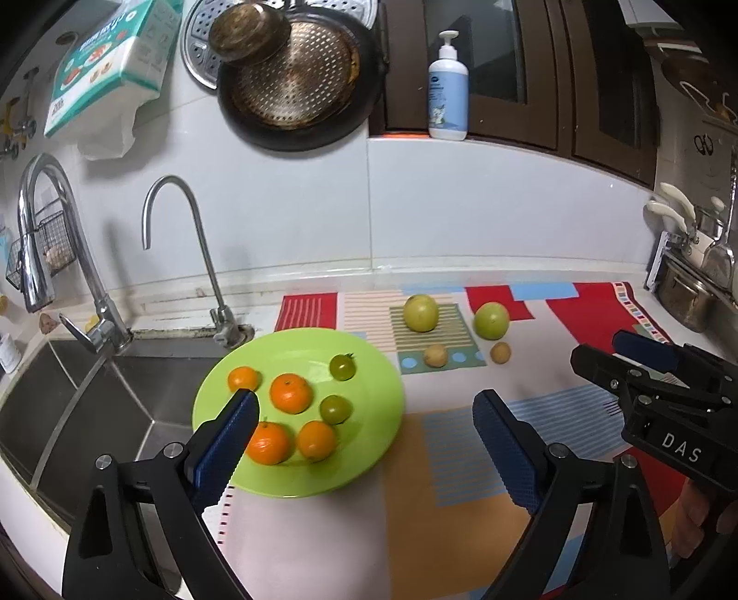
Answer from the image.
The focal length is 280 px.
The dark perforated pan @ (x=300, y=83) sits 0.250 metres from the camera.
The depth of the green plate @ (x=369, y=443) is 0.226 metres.
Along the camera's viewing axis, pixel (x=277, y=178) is 0.359 metres out.
